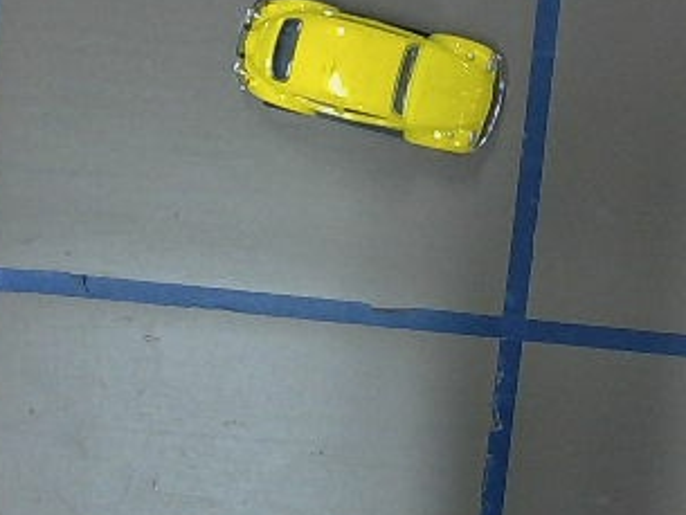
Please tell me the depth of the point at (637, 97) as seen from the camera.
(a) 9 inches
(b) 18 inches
(b)
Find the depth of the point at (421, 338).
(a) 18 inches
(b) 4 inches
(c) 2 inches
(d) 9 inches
(a)
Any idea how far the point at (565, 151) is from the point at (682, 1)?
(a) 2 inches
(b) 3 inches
(b)
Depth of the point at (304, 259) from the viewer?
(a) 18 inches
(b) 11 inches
(a)
